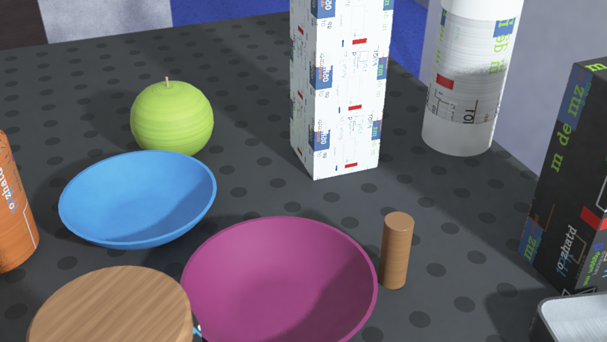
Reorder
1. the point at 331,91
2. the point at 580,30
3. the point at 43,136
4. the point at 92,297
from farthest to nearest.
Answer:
1. the point at 580,30
2. the point at 43,136
3. the point at 331,91
4. the point at 92,297

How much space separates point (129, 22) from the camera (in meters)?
1.85

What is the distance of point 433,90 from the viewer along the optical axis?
616 mm

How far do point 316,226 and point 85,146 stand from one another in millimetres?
301

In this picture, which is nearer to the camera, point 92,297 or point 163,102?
point 92,297

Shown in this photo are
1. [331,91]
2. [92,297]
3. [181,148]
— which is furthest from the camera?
[181,148]

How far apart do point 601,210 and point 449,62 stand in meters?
0.23

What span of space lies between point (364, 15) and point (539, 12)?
1.453 ft

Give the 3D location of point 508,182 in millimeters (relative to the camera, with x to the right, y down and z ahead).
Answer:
(205, 11, 595)

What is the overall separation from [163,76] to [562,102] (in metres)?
0.52

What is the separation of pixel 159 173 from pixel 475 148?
32.7cm

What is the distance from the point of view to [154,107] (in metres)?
0.57

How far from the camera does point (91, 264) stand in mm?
494

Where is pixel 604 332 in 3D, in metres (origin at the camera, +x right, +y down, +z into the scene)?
(0.222, 0.119, 0.438)

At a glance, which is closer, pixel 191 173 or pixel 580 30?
pixel 191 173

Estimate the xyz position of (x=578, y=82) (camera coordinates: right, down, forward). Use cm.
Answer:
(18.9, -6.1, 40.8)

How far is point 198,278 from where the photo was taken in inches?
17.60

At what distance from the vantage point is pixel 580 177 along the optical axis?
42.5 cm

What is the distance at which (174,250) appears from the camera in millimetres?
510

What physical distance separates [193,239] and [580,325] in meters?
0.32

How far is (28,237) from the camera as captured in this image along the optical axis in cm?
48.8

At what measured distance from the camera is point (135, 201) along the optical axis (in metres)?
0.56
